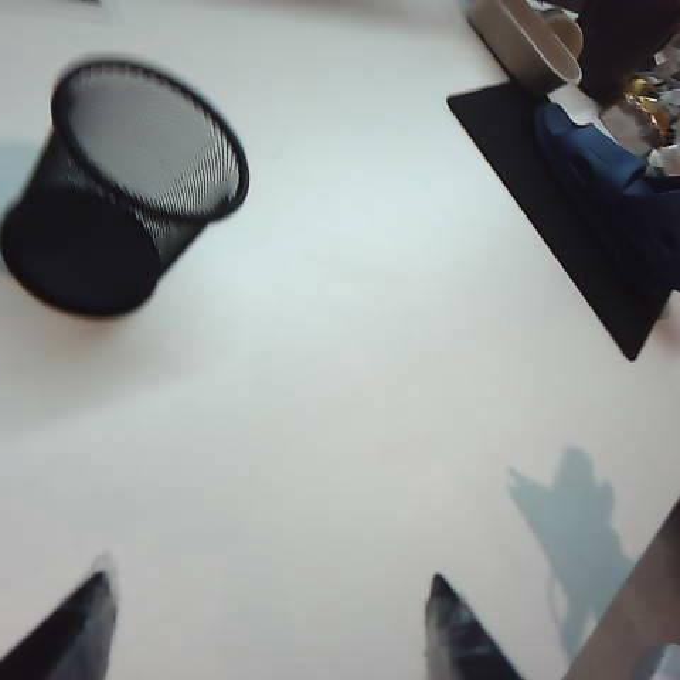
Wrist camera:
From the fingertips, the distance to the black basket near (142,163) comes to thirty centimetres.
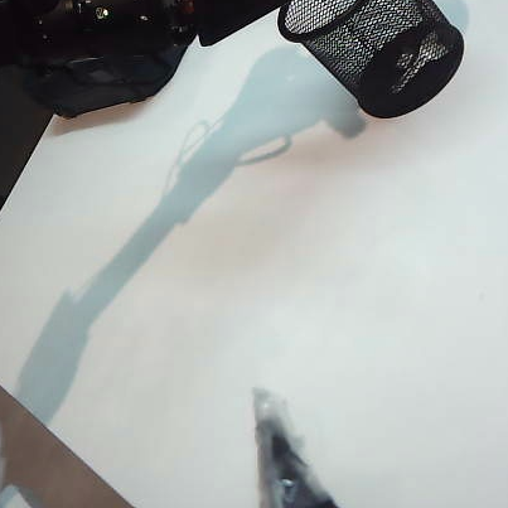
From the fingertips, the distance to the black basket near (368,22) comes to thirty-four centimetres.
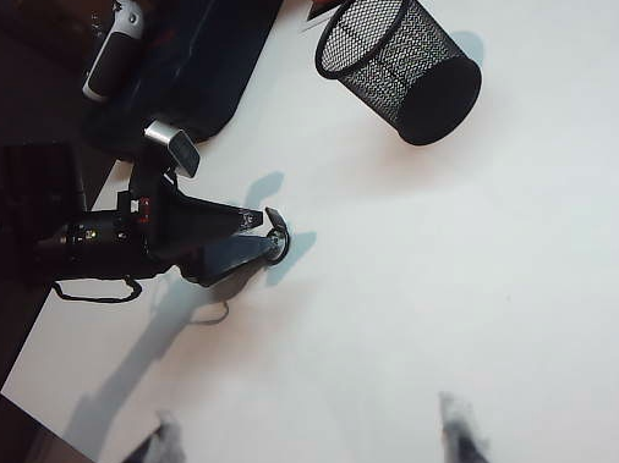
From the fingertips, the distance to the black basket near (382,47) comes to thirty-one centimetres.
